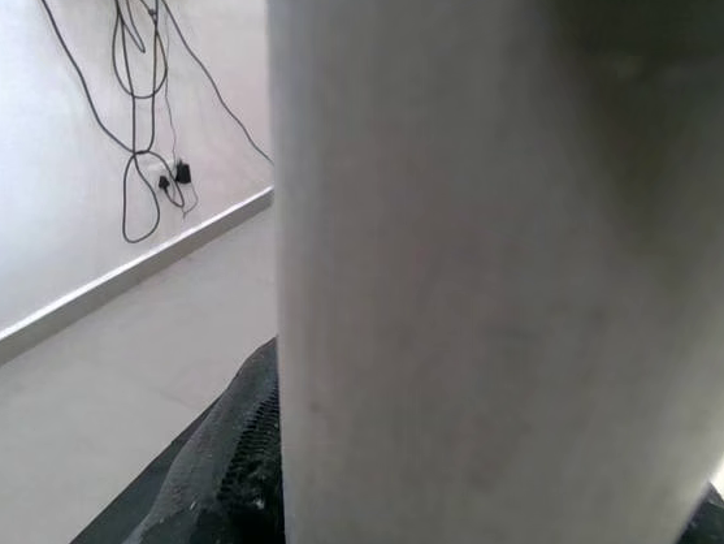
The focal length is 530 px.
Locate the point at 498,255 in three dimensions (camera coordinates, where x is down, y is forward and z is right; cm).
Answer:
(-0.1, 4.9, 1.2)

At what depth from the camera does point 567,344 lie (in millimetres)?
51

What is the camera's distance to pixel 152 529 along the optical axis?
60 millimetres

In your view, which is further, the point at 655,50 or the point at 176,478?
the point at 176,478

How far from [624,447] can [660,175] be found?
2.9 cm

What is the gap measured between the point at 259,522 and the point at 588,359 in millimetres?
40

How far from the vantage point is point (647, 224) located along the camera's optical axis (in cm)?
4.7

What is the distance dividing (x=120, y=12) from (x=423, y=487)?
4.297 ft

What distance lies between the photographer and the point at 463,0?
0.135ft

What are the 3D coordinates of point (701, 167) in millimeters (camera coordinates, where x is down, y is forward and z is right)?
(-9, 45, 29)

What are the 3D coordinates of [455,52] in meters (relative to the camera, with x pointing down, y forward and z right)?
(-0.017, 0.043, 0.007)

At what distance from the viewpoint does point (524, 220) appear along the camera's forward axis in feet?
0.15

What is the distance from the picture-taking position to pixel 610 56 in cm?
4.2

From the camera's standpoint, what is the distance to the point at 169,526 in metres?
0.06

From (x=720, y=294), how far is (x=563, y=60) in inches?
1.08

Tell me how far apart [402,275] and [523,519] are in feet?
0.11

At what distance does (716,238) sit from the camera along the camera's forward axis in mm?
48

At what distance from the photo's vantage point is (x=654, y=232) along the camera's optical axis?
1.86 inches

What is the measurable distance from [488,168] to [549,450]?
0.03 meters
